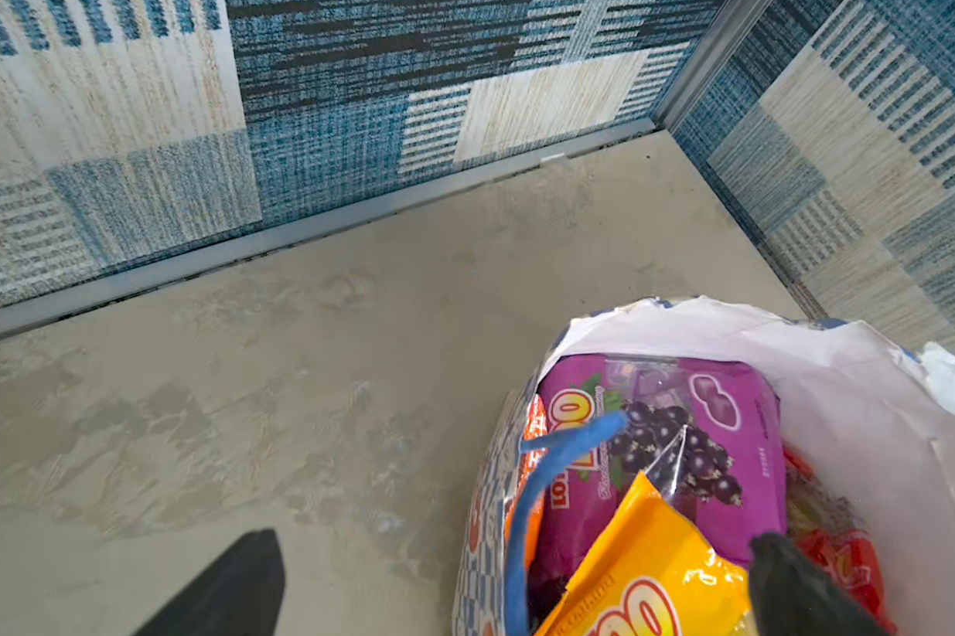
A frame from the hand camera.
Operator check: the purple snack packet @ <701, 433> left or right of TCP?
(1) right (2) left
1
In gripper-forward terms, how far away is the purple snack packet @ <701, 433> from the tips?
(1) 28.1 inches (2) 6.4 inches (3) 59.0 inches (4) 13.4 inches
2
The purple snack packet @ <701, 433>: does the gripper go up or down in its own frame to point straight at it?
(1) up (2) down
2
